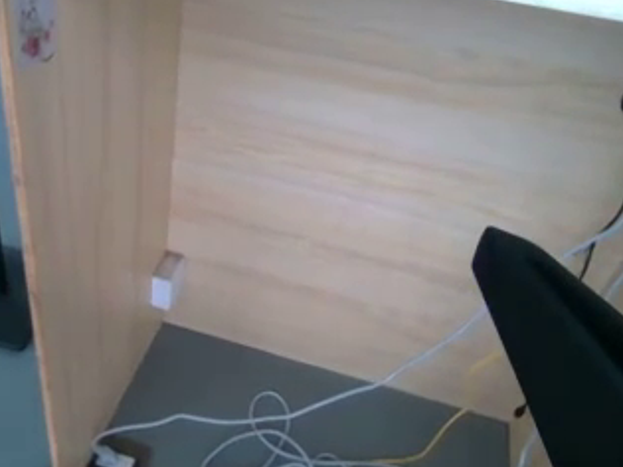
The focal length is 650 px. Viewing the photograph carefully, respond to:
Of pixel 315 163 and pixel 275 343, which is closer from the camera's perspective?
pixel 315 163

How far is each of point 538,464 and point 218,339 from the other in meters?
0.62

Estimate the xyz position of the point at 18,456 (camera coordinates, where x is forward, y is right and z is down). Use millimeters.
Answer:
(1092, -521, 399)

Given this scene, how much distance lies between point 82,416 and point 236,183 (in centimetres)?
46.9

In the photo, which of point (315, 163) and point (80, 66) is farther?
point (315, 163)

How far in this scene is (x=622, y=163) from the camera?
3.418 ft

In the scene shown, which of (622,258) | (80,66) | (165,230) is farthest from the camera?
(165,230)

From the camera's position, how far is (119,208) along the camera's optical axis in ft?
3.04

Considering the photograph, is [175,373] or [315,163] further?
[175,373]

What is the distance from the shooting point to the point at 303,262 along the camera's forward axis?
4.013 feet

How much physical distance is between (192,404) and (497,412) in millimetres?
585

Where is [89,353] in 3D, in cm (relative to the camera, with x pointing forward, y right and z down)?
(96.8, -34.0, 18.4)

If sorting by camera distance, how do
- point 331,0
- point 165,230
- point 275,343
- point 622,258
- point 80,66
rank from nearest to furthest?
point 80,66 → point 331,0 → point 622,258 → point 165,230 → point 275,343

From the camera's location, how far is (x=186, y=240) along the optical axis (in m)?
1.23

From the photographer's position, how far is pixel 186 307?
4.380 ft

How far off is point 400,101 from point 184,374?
2.156ft

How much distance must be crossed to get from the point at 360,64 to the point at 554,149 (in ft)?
1.00

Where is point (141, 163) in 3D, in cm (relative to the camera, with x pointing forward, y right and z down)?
(97.9, -25.8, -10.7)

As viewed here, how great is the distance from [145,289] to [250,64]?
17.25 inches

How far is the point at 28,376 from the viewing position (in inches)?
47.81

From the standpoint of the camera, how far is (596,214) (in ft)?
3.57

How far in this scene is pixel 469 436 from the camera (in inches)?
51.82

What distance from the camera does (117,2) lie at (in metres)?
0.75
